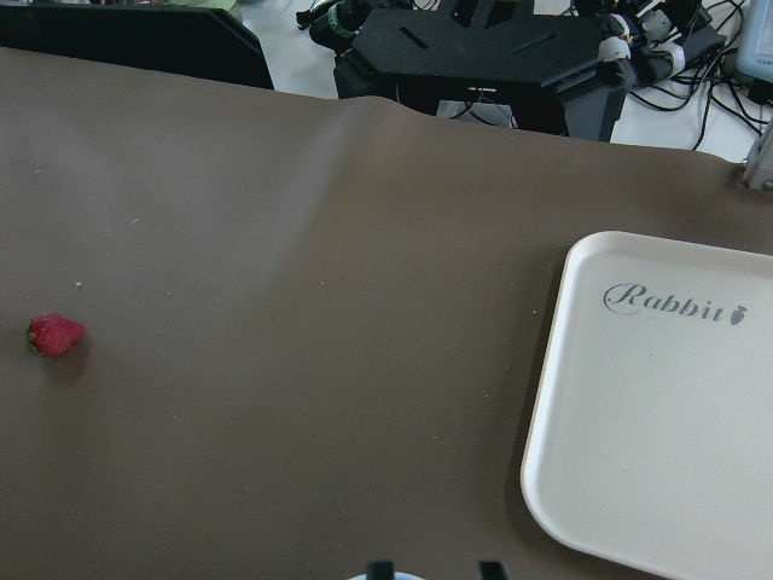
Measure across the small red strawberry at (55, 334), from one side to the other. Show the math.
True size ≈ 3.0 cm
Opposite edges: (55, 314), (55, 357)
Apparent size = 357 − 314 = 43 px
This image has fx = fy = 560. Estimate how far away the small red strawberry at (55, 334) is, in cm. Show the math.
Distance from the camera = focal length × true size / apparent size = 560 × 3.0 / 43 = 39.1 cm
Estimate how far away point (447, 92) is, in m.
0.54
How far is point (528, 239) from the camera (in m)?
0.42
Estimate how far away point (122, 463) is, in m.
0.35
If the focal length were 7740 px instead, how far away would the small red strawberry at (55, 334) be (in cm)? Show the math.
Distance from the camera = focal length × true size / apparent size = 7740 × 3.0 / 43 = 540.0 cm
